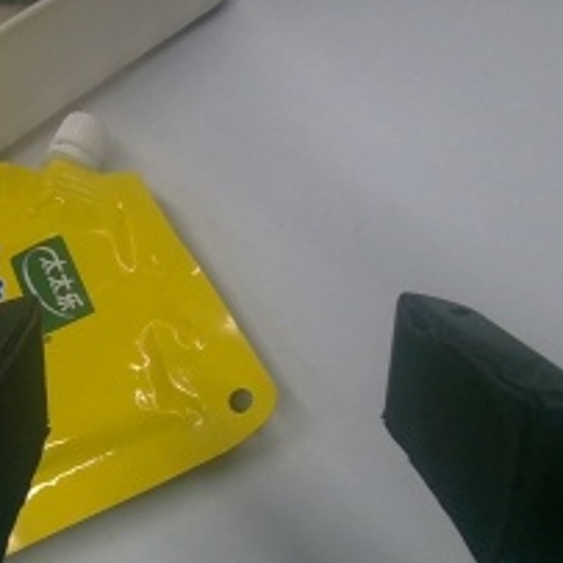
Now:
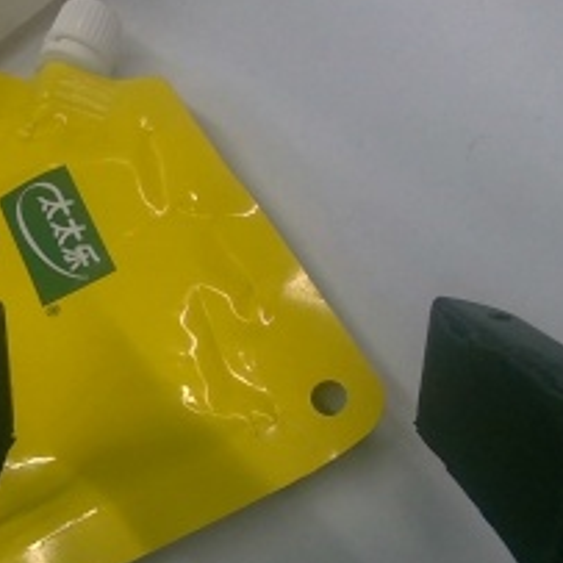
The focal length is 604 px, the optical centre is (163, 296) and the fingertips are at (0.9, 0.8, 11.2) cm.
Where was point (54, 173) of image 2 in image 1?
[52, 240]
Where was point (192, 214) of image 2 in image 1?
[153, 272]
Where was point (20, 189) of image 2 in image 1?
[26, 252]
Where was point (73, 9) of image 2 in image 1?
[72, 121]
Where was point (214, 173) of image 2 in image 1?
[170, 243]
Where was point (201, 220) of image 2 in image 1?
[158, 276]
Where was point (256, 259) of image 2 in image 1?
[196, 304]
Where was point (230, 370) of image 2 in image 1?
[172, 380]
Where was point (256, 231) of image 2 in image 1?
[197, 285]
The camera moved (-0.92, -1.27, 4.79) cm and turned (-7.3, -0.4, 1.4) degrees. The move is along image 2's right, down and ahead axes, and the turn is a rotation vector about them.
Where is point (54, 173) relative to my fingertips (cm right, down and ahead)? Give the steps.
Match in image 1: (52, 240)
Lens distortion: small
Without the rotation = (52, 240) rotated by (7.3, 0.4, -1.4) degrees = (52, 164)
Disparity in y = 164 - 173 = -9 px, too small to triangulate
Depth ≈ 15.2 cm
Right of the camera = (x - centre x) × depth / focal length = (54 - 163) × 15.2 / 604 = -2.7 cm
Down from the camera = (y - centre y) × depth / focal length = (173 - 296) × 15.2 / 604 = -3.1 cm
From the fingertips = (right, down, depth) - fingertips = (-2.7, -3.1, 15.2) - (0.9, 0.8, 11.2) = (-3.6, -3.9, 4.0) cm
Between the fingers? no
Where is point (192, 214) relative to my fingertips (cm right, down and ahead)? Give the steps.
Match in image 1: (153, 272)
Lens distortion: small
Without the rotation = (153, 272) rotated by (7.3, 0.4, -1.4) degrees = (156, 194)
Disparity in x = 156 - 192 = -36 px
Pixels from centre = 156 - 163 = -7 px
Depth = (focal length × move right - pixels from centre × move ahead) / disparity = (604 × (-0.92) - (-7) × 4.79) / (-36) = (-555.68 - (-33.53)) / (-36) = -522.15 / (-36) = 14.5 cm
Right of the camera = (x - centre x) × depth / focal length = (192 - 163) × 14.5 / 604 = 0.7 cm
Down from the camera = (y - centre y) × depth / focal length = (214 - 296) × 14.5 / 604 = -2.0 cm
From the fingertips = (right, down, depth) - fingertips = (0.7, -2.0, 14.5) - (0.9, 0.8, 11.2) = (-0.2, -2.8, 3.3) cm
Between the fingers? no
